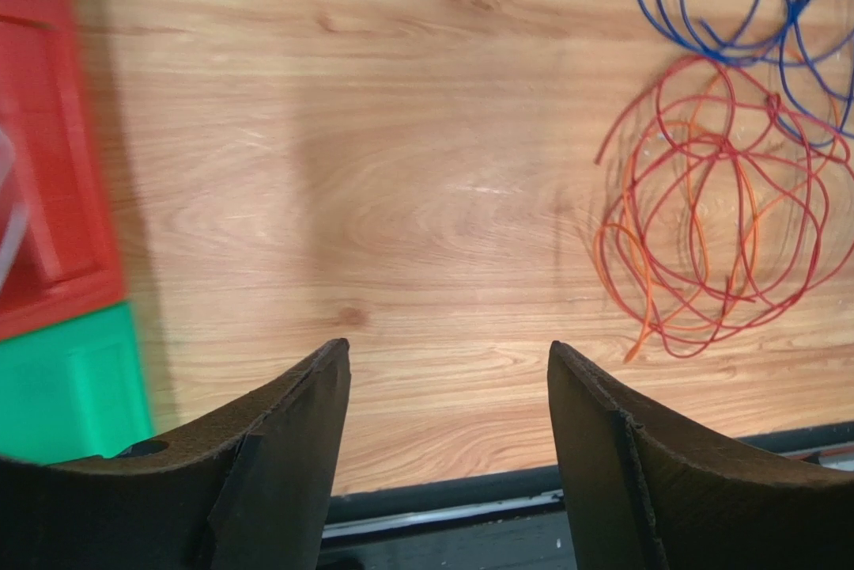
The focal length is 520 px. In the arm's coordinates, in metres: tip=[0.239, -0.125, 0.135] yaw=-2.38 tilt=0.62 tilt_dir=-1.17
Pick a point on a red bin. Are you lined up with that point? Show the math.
Red bin: pixel (45, 178)
Going straight down, the gripper lands at: (390, 255)
Gap right in the picture ≈ -0.131 m
Gap up in the picture ≈ 0.046 m
Picture right, in the arm's axes = (cos(yaw), sin(yaw)) = (cos(-2.38), sin(-2.38)) = (-0.724, -0.690)
Picture up, in the arm's axes = (-sin(yaw), cos(yaw)) = (0.690, -0.724)
Move = gap right × picture right + gap up × picture up = -0.131 × (-0.724, -0.690) + 0.046 × (0.690, -0.724) = (0.127, 0.057) m
New position = tip + move = (0.239, -0.125) + (0.127, 0.057) = (0.366, -0.068) m
Distance to move = √(0.127² + 0.057²) = 0.139 m
Lined up (within 0.02 m)? 0.139 ≥ 0.02, so no
